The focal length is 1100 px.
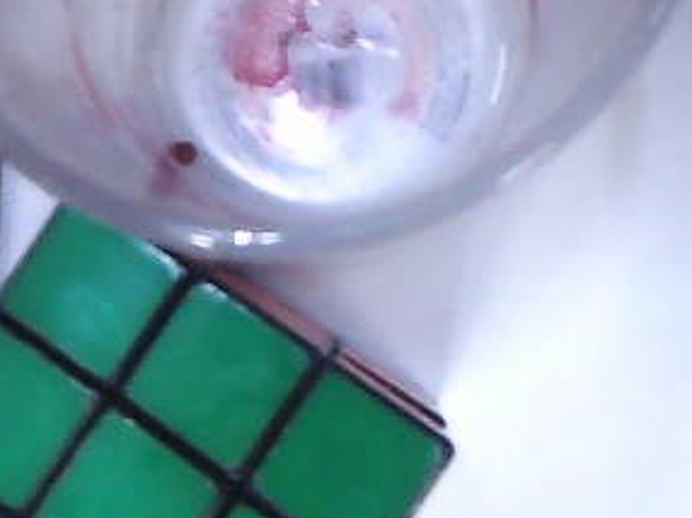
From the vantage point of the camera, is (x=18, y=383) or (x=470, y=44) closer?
(x=18, y=383)

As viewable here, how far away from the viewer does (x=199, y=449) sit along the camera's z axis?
16.2 cm

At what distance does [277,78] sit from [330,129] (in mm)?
13

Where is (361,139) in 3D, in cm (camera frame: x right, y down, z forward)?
(0.3, -2.1, 18.8)

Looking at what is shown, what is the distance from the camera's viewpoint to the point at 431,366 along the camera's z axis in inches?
7.39

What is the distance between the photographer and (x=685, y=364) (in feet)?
0.609

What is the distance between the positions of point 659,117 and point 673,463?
0.057 metres

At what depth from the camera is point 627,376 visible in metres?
0.186

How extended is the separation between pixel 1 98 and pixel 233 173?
7.9 cm

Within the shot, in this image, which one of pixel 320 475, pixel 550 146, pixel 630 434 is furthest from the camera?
pixel 630 434

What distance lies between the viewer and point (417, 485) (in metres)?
0.162

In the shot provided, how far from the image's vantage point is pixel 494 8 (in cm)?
18.8

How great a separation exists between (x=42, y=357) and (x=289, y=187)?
0.051m

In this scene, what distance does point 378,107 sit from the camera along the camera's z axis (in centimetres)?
18.9

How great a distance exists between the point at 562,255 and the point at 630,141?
0.022 m

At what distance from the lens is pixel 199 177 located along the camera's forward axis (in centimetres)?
18.6

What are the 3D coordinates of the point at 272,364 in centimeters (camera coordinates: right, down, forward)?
(-1.1, 1.5, 16.2)

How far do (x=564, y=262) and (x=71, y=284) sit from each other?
0.267ft

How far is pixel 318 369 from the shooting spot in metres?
0.162

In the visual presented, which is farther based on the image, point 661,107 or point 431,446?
point 661,107

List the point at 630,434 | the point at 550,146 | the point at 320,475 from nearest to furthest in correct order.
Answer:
the point at 550,146 < the point at 320,475 < the point at 630,434

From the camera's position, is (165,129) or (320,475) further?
(165,129)

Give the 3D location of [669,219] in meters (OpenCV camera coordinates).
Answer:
(0.053, -0.007, 0.186)
